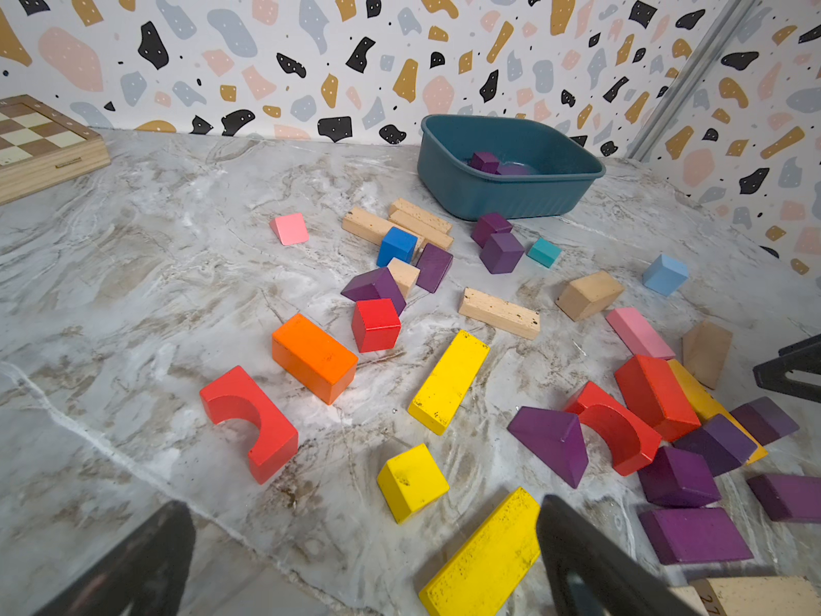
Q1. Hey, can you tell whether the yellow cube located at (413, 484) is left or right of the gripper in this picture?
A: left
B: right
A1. B

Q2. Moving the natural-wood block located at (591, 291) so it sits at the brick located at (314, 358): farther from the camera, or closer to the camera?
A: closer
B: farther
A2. A

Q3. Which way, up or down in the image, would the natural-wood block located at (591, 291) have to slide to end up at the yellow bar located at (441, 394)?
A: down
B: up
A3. A

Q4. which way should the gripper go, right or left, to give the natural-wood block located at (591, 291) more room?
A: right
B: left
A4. B

